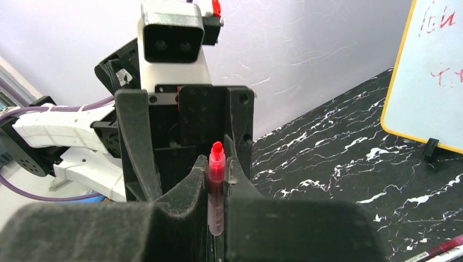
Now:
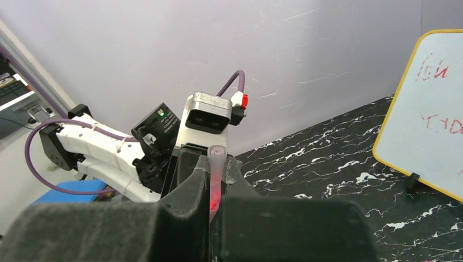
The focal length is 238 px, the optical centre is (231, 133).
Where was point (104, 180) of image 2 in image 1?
[89, 184]
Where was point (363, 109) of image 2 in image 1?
[366, 84]
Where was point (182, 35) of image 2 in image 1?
hidden
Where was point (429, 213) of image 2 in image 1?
[457, 181]
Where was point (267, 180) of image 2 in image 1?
[269, 171]
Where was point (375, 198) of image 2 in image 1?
[391, 173]
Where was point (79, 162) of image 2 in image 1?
[55, 165]
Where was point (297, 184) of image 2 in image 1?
[301, 170]
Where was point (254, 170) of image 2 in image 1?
[255, 162]
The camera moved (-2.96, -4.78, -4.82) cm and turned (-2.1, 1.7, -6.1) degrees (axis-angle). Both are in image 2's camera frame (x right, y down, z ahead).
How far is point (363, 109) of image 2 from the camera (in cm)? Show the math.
Match in image 1: (366, 84)
Lens distortion: small
Corrected for the turn = (366, 84) rotated by (2.1, -1.7, 6.1) degrees = (363, 90)
Disparity in y = 90 − 109 = -19 px
Pixels from centre = 90 − 133 = -43 px
Depth = (focal length × move down − pixels from centre × move ahead) ÷ disparity = (238 × (-4.78) − (-43) × (-4.82)) ÷ (-19) = (-1137.64 − 207.26) ÷ (-19) = -1344.9 ÷ (-19) = 70.8 cm
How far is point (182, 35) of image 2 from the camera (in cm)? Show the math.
Match in image 1: hidden, so can't triangulate
Depth ≈ 62.5 cm
